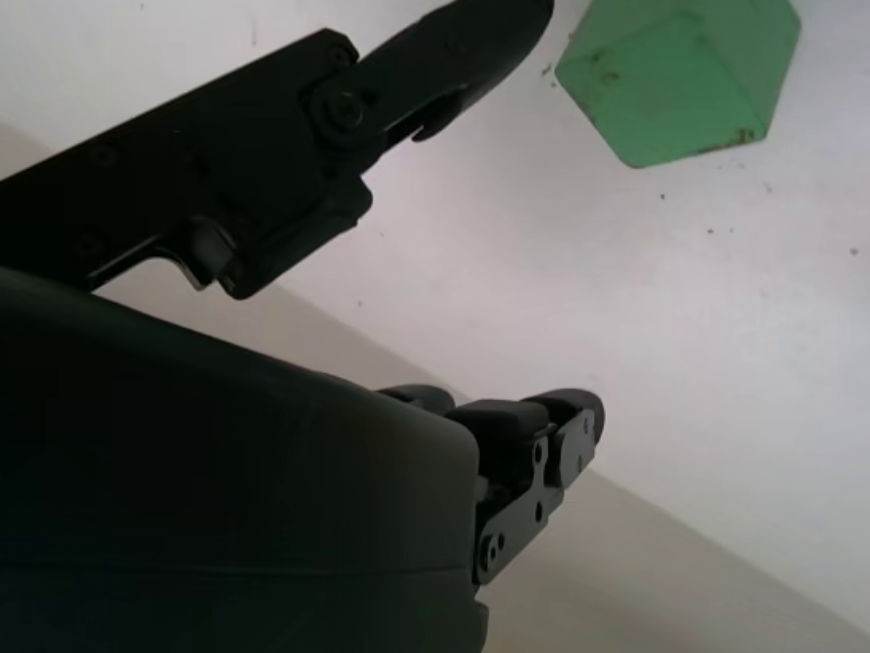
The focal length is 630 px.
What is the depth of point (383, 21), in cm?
28.6
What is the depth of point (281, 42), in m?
0.336
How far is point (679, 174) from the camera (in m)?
0.278
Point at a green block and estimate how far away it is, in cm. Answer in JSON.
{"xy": [676, 59], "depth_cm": 17.2}
